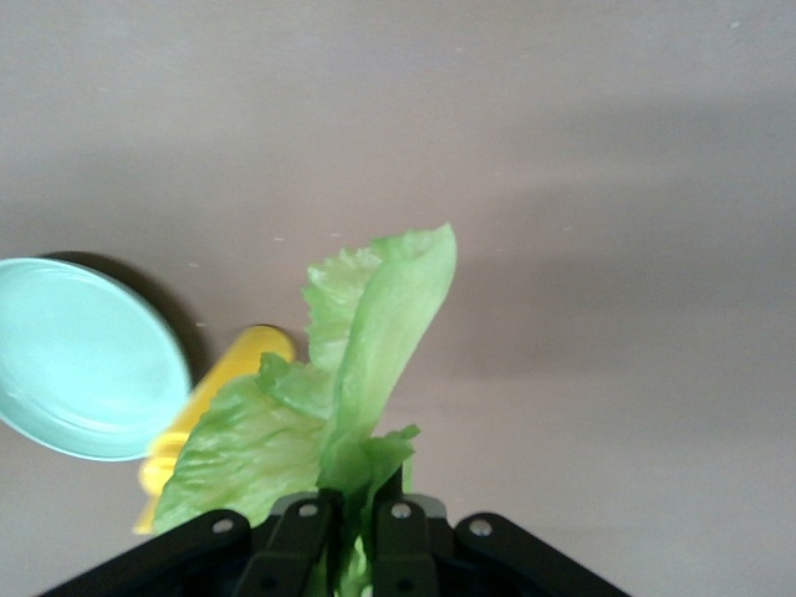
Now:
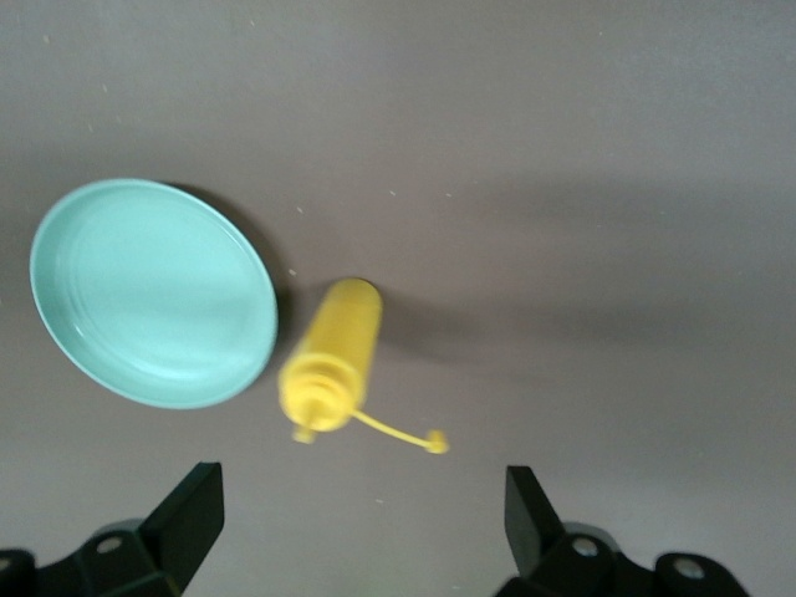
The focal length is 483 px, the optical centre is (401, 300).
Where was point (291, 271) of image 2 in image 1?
[200, 324]
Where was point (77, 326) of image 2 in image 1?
[15, 392]
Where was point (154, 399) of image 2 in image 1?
[94, 455]
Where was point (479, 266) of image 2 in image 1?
hidden
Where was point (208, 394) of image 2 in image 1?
[142, 447]
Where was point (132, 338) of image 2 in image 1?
[67, 398]
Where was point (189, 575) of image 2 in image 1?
on the gripper
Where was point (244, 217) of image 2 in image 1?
[142, 279]
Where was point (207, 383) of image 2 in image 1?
[140, 436]
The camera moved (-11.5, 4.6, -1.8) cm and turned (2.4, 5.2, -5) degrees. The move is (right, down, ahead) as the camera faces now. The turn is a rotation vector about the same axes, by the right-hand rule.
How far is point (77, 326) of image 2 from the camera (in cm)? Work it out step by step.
In image 1: (15, 392)
Lens distortion: small
Corrected for the turn = (15, 392) rotated by (-2.4, -5.2, 5) degrees = (-75, 382)
Parallax in x = -75 - 77 = -152 px
Pixels from centre = -75 - 401 = -476 px
Depth = (focal length · move right - pixels from centre · move ahead) / parallax = (483 · (-11.5) - (-476) · (-1.8)) / (-152) = (-5554.5 - 856.8) / (-152) = -6411.3 / (-152) = 42.2 cm
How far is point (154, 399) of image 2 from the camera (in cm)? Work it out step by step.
In image 1: (94, 455)
Lens distortion: small
Corrected for the turn = (94, 455) rotated by (-2.4, -5.2, 5) degrees = (9, 457)
Parallax in x = 9 - 154 = -145 px
Pixels from centre = 9 - 401 = -392 px
Depth = (focal length · move right - pixels from centre · move ahead) / parallax = (483 · (-11.5) - (-392) · (-1.8)) / (-145) = (-5554.5 - 705.6) / (-145) = -6260.1 / (-145) = 43.2 cm
